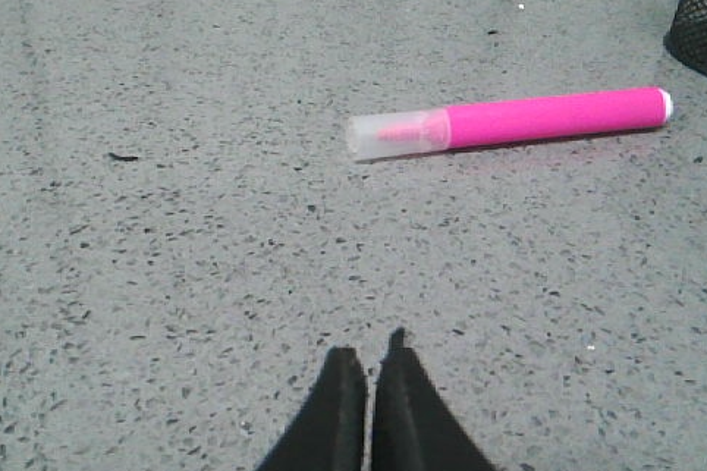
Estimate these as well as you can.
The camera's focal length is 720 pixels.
Operator: The pen near (511,122): how far above or below the gripper axis, as the wrist camera sees it? I need it in m. Answer in a sentence.
Robot: Go 0.004 metres up.
Operator: For alignment with the pen near (511,122), what lateral step should the arm take? I need it in m. Answer in a sentence.
Robot: It's 0.052 metres right.
Operator: how far do I still have to push forward to be even with the pen near (511,122)
I need it in m. Tell me briefly.
Robot: 0.156 metres.
